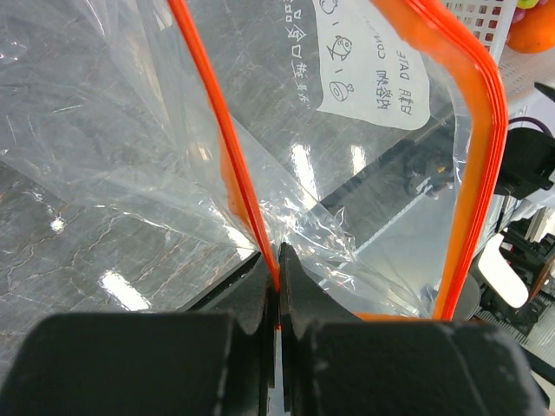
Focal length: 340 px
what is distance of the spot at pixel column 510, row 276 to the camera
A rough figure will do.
2718 mm
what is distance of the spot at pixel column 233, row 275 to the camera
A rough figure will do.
371 mm
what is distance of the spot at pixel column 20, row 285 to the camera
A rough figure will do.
235 mm
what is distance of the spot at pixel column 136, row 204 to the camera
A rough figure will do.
262 mm
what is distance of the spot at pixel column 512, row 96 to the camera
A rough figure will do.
385 mm
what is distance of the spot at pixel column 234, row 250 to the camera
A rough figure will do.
352 mm
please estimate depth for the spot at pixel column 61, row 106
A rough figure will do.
203 mm
